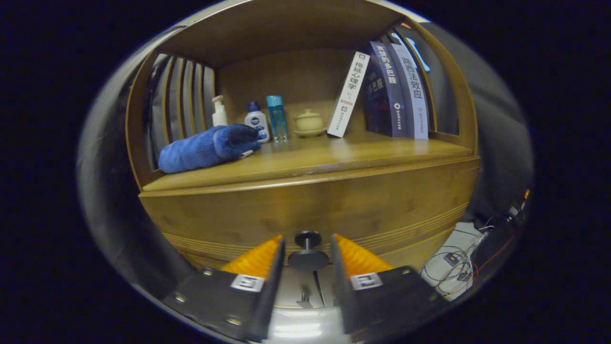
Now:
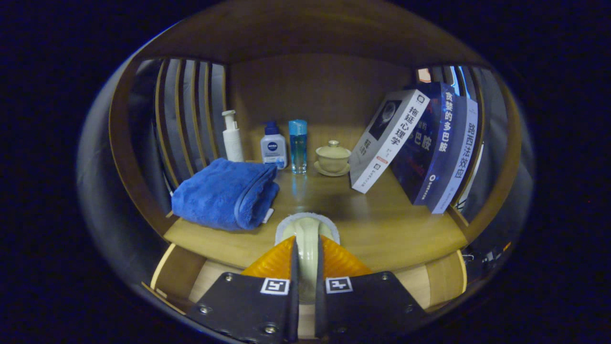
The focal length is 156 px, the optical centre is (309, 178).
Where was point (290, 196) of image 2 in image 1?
[272, 147]
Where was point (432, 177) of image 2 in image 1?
[396, 105]
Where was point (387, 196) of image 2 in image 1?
[366, 137]
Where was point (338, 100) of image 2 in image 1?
[306, 82]
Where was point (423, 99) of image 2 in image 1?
[364, 56]
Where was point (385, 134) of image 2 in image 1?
[342, 84]
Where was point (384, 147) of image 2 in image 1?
[343, 92]
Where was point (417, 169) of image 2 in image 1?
[383, 107]
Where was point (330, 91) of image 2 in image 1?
[299, 77]
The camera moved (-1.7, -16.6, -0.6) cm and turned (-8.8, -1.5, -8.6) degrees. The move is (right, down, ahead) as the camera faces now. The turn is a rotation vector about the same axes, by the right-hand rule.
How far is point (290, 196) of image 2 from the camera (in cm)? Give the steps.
Match in image 1: (272, 147)
Lens distortion: too large to triangulate
Depth by eye: about 29.5 cm
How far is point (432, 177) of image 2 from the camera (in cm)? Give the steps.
Match in image 1: (396, 105)
Lens distortion: too large to triangulate
Depth by eye: about 21.2 cm
